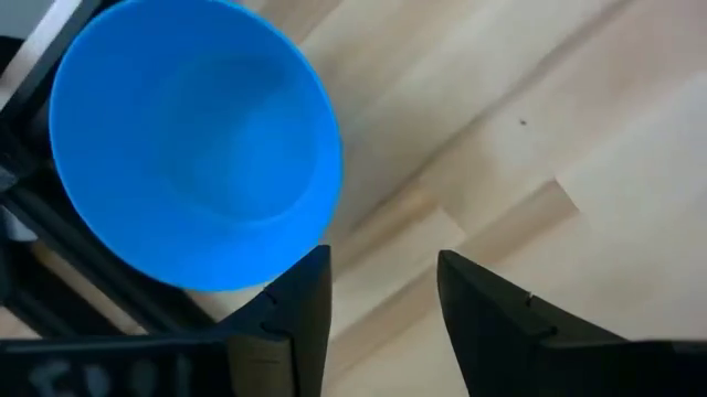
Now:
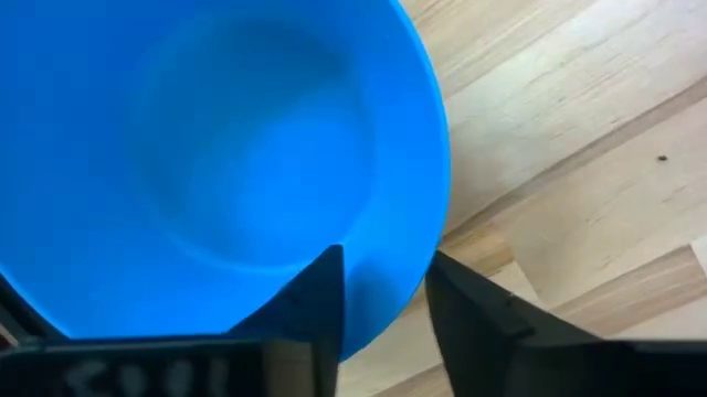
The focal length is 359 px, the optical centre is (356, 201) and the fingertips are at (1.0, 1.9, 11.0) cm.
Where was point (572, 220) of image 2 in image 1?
[474, 171]
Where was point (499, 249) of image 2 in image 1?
[429, 198]
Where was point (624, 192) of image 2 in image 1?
[504, 148]
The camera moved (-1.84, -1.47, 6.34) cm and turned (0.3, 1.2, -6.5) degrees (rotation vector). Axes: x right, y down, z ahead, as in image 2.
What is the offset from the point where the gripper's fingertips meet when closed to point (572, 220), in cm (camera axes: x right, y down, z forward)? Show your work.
Same point in image 1: (474, 171)
Lens distortion: small
Without the rotation = (474, 171) rotated by (-0.3, -1.2, 6.5) degrees = (468, 186)
Parallax in x = 468 - 572 = -104 px
Pixels from centre = 468 - 356 = 112 px
Depth = (focal length * move right - pixels from centre * move ahead) / parallax = (359 * (-1.84) - 112 * 6.34) / (-104) = (-660.56 - 710.08) / (-104) = -1370.64 / (-104) = 13.2 cm
Right of the camera = (x - centre x) * depth / focal length = (572 - 356) * 13.2 / 359 = 7.9 cm
Down from the camera = (y - centre y) * depth / focal length = (220 - 201) * 13.2 / 359 = 0.7 cm
Offset = (right, down, depth) - fingertips = (7.9, 0.7, 13.2) - (1.0, 1.9, 11.0) = (6.9, -1.2, 2.2) cm
Between the fingers? no
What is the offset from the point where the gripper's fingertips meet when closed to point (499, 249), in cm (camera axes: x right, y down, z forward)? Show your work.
Same point in image 1: (429, 198)
Lens distortion: small
Without the rotation = (429, 198) rotated by (-0.3, -1.2, 6.5) degrees = (421, 208)
Parallax in x = 421 - 499 = -78 px
Pixels from centre = 421 - 356 = 65 px
Depth = (focal length * move right - pixels from centre * move ahead) / parallax = (359 * (-1.84) - 65 * 6.34) / (-78) = (-660.56 - 412.1) / (-78) = -1072.66 / (-78) = 13.8 cm
Right of the camera = (x - centre x) * depth / focal length = (499 - 356) * 13.8 / 359 = 5.5 cm
Down from the camera = (y - centre y) * depth / focal length = (249 - 201) * 13.8 / 359 = 1.8 cm
Offset = (right, down, depth) - fingertips = (5.5, 1.8, 13.8) - (1.0, 1.9, 11.0) = (4.5, -0.1, 2.8) cm
Between the fingers? no
